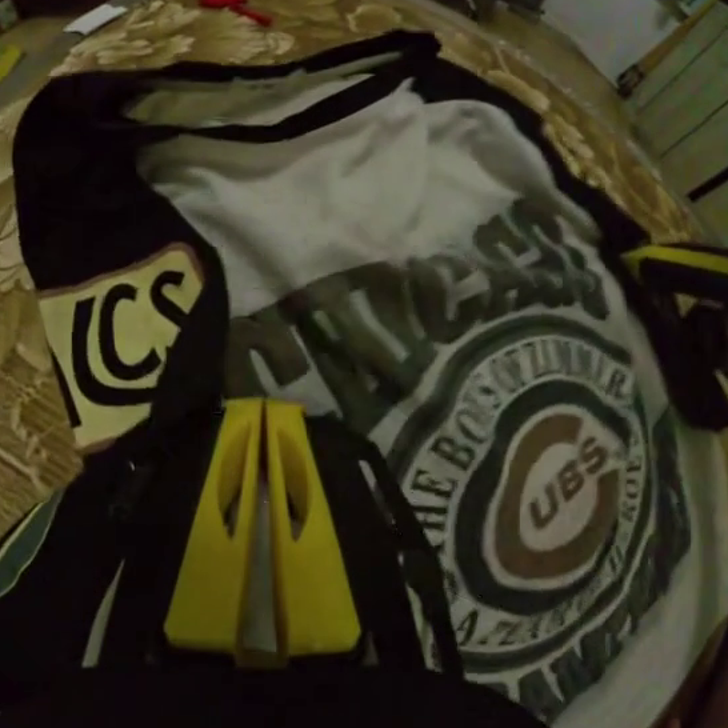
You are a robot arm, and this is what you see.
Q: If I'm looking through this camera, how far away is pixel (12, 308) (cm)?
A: 18.5 centimetres
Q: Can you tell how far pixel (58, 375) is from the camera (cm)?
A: 18.3 centimetres
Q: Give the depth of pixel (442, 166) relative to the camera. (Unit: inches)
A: 12.3 inches
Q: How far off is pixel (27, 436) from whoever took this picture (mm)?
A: 170 millimetres
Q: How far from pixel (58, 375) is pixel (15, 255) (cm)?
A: 11.1 centimetres
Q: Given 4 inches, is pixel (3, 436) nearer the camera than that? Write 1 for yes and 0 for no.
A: 0
